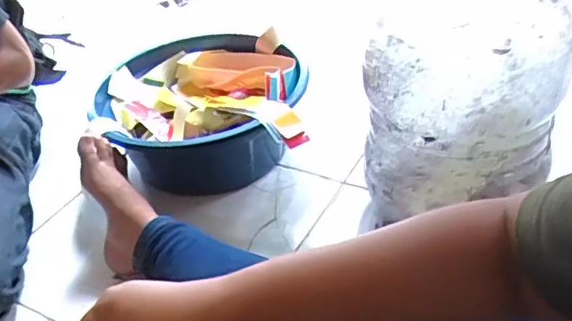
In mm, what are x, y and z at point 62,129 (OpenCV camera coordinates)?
(-541, -74, 1380)

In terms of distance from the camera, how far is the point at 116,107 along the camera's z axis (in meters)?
0.992

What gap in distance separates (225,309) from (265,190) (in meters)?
0.546

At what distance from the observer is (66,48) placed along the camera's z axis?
129.9cm

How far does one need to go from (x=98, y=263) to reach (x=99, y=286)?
0.108 feet

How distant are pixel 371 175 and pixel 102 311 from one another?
18.61 inches

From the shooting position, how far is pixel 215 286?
0.370m

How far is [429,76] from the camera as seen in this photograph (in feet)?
2.005

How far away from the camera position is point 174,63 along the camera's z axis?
1.086 m

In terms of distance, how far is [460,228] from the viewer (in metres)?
0.368

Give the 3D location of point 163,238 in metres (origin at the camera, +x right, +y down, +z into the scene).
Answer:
(-0.160, 0.103, 0.747)

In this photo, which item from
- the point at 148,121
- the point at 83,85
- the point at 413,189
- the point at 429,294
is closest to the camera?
the point at 429,294

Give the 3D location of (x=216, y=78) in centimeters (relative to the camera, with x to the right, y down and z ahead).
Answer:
(-12.7, -15.1, 104.8)

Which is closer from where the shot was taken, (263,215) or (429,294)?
(429,294)

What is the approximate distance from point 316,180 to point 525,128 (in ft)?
1.240

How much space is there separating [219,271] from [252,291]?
0.379m

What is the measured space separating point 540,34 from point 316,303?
1.300ft

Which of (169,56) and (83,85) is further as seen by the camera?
(83,85)

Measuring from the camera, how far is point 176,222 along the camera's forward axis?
2.487 ft

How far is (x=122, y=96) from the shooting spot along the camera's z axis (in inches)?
39.42

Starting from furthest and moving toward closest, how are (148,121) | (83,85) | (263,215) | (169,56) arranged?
(83,85)
(169,56)
(148,121)
(263,215)

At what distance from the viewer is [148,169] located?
91.2 cm

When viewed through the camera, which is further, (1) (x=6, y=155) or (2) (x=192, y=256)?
(1) (x=6, y=155)
